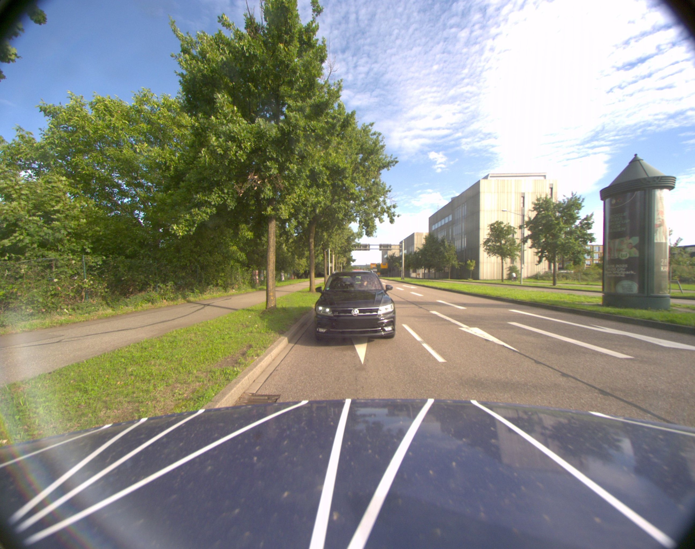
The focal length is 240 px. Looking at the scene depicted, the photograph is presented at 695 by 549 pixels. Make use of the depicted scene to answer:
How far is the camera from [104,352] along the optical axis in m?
4.90

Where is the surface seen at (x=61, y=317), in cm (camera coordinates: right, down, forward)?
(-792, 111, 672)

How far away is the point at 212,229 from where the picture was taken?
32.6ft

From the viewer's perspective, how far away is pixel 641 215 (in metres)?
8.04

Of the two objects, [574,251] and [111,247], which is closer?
[111,247]

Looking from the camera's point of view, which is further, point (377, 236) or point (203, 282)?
point (377, 236)

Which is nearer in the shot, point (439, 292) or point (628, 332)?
point (628, 332)

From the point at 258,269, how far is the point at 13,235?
52.9ft

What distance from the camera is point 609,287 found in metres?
8.75

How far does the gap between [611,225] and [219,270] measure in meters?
18.2

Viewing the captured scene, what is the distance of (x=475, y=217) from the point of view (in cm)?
5928

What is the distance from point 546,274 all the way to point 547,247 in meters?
32.4

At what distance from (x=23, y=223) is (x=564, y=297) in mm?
21367

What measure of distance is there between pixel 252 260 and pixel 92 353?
2024 centimetres

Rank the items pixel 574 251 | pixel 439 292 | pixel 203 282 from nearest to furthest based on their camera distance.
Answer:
pixel 203 282
pixel 439 292
pixel 574 251

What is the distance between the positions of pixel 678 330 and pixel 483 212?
58.4m

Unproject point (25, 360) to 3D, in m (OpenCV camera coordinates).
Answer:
(-5.71, 1.48, 4.31)

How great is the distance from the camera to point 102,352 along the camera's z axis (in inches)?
194

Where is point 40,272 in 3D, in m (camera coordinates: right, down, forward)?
(-10.34, -0.15, 8.19)

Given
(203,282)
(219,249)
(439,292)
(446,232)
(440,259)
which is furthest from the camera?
(446,232)

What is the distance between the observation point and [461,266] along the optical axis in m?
67.0

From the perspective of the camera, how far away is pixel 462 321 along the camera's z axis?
8.18 m

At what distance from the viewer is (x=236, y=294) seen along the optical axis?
16.2 m
